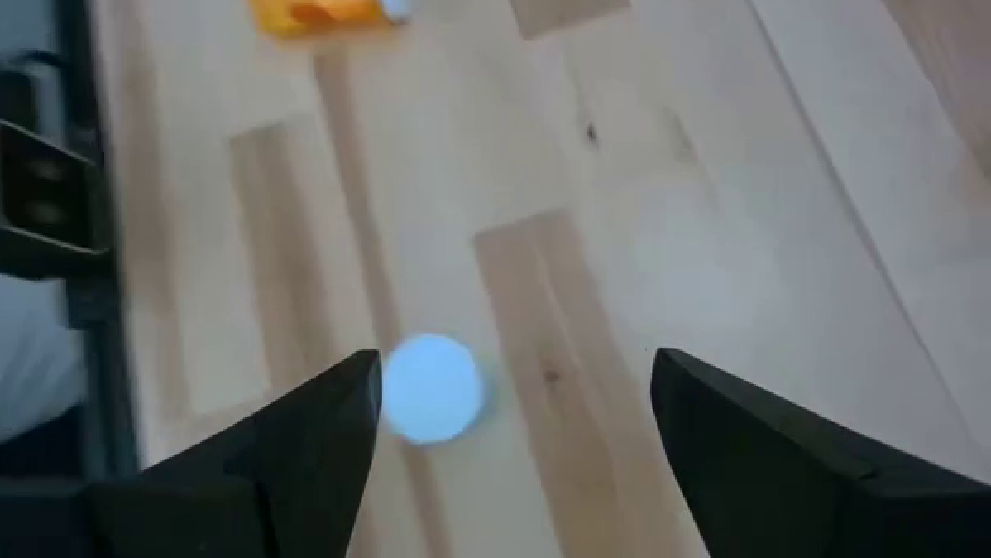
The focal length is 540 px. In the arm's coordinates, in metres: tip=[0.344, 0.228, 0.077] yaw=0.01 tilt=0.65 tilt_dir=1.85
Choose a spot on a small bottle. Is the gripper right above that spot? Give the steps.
Small bottle: at (301, 7)
Spot straight below the gripper: (550, 393)
Error right in the picture: about -0.099 m
Error up in the picture: about 0.160 m
Picture right, in the arm's axes = (cos(yaw), sin(yaw)) = (cos(0.01), sin(0.01)) = (1.000, 0.010)
Picture up, in the arm's axes = (-sin(yaw), cos(yaw)) = (-0.010, 1.000)
Move = error right * picture right + error up * picture up = -0.099 * (1.000, 0.010) + 0.160 * (-0.010, 1.000) = (-0.101, 0.159) m
Goal = tip + move = (0.344, 0.228) + (-0.101, 0.159) = (0.243, 0.387) m
Length of the move = sqrt((-0.101)^2 + 0.159^2) = 0.188 m
Lined up (within 0.02 m)? 0.188 >= 0.02, so no
